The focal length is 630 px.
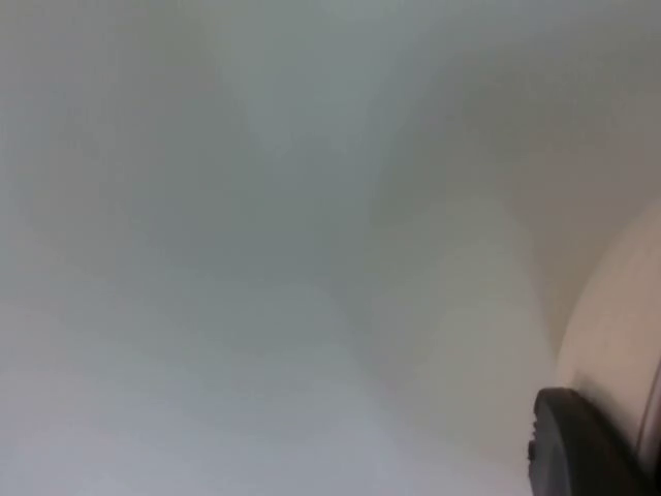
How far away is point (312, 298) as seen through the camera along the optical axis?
17.1 cm

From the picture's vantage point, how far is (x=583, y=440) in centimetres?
9.5

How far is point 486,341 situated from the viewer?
0.171m

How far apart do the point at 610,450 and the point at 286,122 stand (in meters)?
0.109

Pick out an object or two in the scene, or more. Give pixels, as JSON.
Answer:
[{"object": "pale bowl wall", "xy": [620, 331]}]

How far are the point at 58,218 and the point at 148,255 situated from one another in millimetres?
24

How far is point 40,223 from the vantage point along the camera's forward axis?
16.2 centimetres

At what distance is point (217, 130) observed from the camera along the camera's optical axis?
164 mm

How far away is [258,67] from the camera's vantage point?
16.3 cm

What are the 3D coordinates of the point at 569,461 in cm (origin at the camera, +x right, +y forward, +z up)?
(3.4, 9.2, -2.9)

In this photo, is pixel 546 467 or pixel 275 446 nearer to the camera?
pixel 546 467

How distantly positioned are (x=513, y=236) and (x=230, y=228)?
0.075 m

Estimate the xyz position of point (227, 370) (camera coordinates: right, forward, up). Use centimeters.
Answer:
(-2.9, 17.2, -3.0)

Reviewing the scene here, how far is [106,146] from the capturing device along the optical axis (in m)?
0.162

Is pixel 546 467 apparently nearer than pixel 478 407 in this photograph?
Yes

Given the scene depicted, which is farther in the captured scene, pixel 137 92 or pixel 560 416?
pixel 137 92

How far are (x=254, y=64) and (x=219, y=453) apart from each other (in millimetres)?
104

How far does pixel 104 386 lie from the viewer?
169mm
